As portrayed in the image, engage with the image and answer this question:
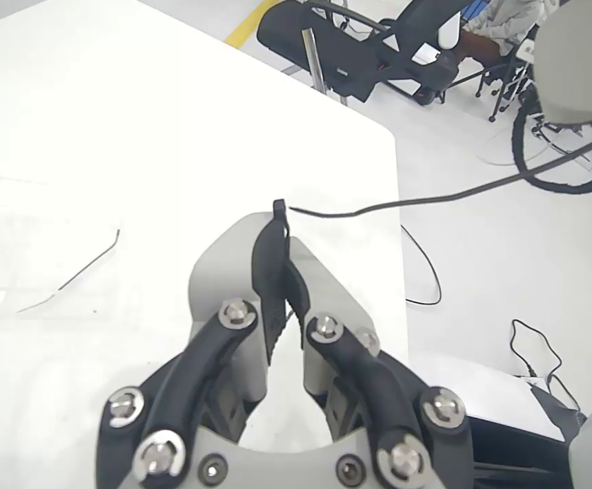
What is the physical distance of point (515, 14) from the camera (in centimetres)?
224.2

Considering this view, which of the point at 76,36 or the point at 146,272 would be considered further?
the point at 76,36

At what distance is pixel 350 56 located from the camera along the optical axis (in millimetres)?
1129

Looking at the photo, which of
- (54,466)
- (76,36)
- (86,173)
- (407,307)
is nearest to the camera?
(54,466)

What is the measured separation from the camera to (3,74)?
0.327 m

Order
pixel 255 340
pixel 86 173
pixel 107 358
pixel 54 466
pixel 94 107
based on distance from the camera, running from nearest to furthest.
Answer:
pixel 255 340, pixel 54 466, pixel 107 358, pixel 86 173, pixel 94 107

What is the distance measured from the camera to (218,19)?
1973mm

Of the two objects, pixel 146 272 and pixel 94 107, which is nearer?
pixel 146 272

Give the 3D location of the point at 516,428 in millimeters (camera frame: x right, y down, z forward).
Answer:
(449, 377, 671)

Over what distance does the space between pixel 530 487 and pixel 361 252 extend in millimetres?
529

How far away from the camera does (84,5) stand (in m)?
0.458

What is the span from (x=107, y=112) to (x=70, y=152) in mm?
80

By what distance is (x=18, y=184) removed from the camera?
0.894ft

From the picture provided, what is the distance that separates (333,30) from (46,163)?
1203mm

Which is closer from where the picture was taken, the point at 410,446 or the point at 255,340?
the point at 410,446

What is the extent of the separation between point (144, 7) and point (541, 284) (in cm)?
206.5

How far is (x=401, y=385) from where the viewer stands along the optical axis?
79 mm

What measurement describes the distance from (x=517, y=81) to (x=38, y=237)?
3491 mm

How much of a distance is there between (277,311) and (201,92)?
1.418 feet

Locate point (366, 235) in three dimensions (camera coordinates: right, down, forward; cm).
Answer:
(9.2, -1.2, 43.3)

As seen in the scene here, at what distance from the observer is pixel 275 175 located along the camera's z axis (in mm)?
424

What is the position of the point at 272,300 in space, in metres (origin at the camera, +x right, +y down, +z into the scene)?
(-0.008, 0.020, 0.117)

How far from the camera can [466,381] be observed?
741 mm
